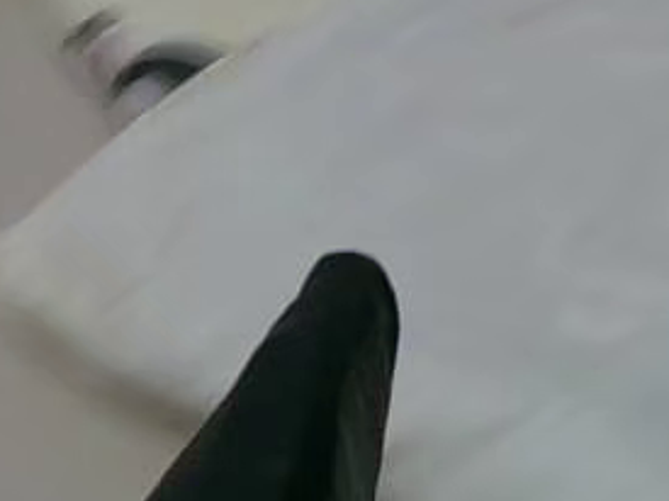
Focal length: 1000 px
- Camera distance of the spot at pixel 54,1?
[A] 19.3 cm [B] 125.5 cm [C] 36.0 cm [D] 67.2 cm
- D
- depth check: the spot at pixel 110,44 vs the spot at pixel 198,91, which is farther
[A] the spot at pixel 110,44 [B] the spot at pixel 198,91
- A
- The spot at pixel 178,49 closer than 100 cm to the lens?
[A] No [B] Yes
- B
